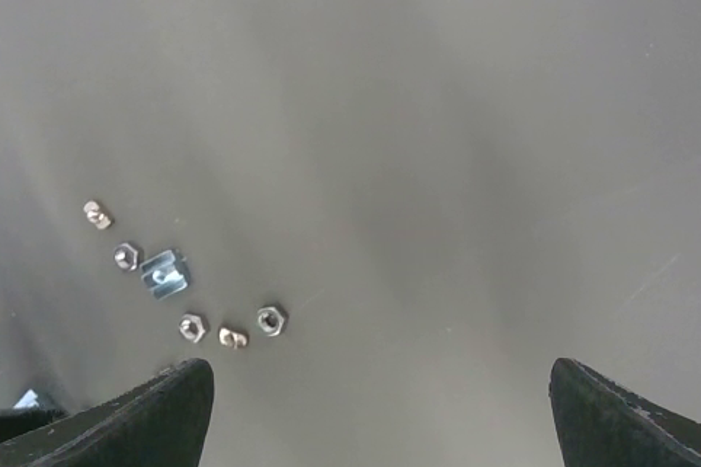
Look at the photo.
If I rotate the picture 270 degrees clockwise, is the gripper above or below the small nut located at (x=192, y=325)?
Answer: above
Hit the hex nut located at (x=127, y=255) sideways toward the farthest side edge of the frame. Which way is that, left or right?
Answer: right
